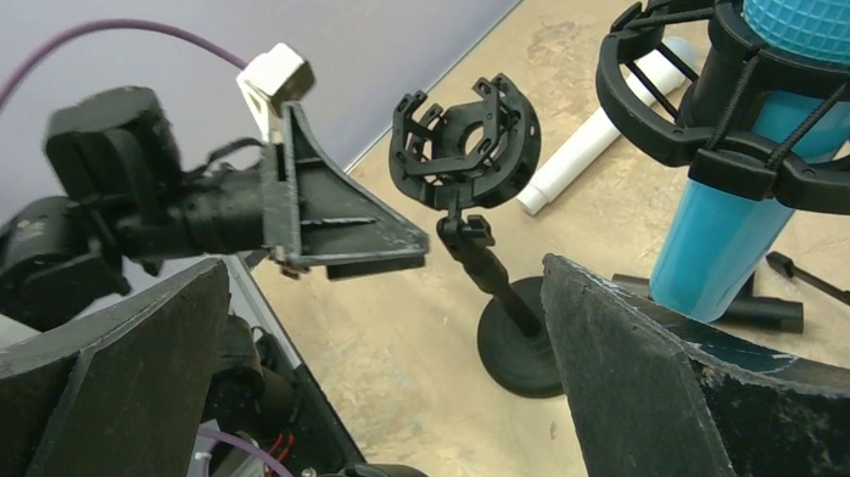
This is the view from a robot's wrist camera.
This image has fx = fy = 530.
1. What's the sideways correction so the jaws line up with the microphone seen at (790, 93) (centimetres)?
Right 9.7 centimetres.
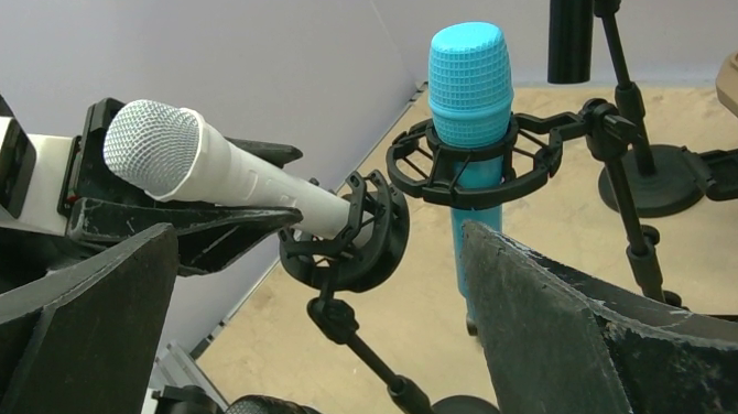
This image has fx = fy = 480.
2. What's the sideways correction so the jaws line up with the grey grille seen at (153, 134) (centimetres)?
Left 7.7 centimetres.
